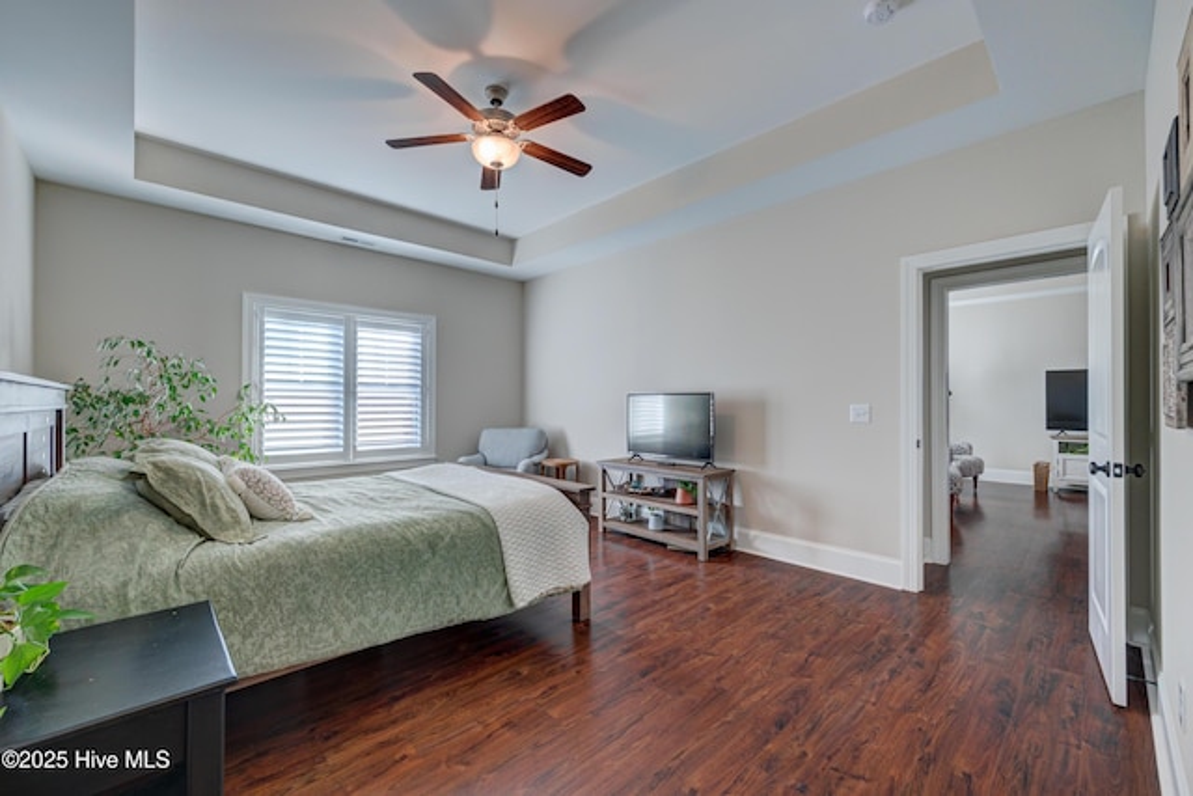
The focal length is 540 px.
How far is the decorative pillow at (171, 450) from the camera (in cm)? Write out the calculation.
Edge pixels: (132, 451), (219, 457)
Physical span ≈ 39.3 cm
Span in the image = sqrt((219 - 132)^2 + (457 - 451)^2) = 87 px
Depth = focal length * physical span / span in the image = 540 * 39.3 / 87 = 243.9 cm
